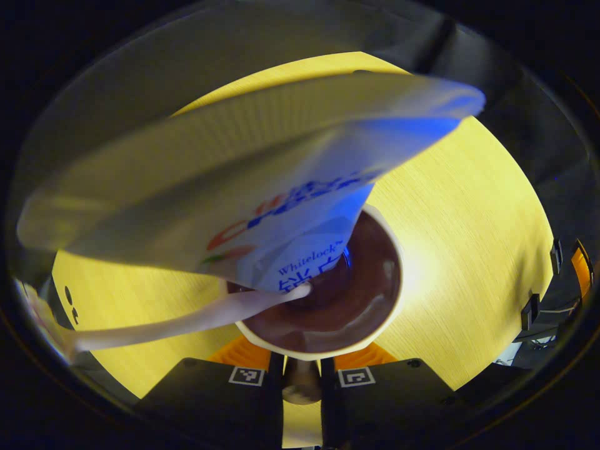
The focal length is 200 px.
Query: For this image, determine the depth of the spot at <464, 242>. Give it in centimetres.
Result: around 20.7 cm
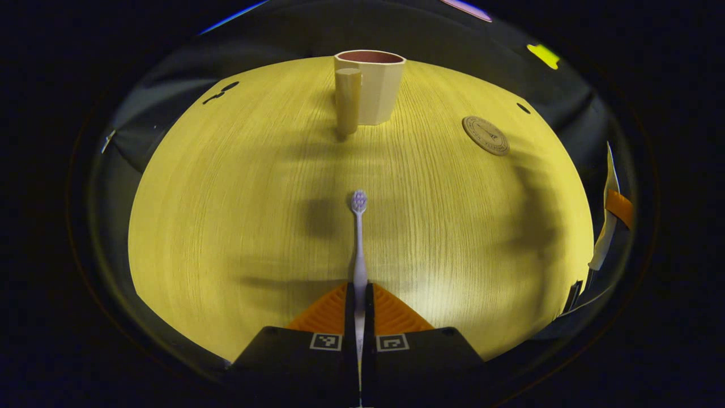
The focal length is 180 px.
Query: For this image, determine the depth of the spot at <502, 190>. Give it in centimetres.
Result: around 17.8 cm
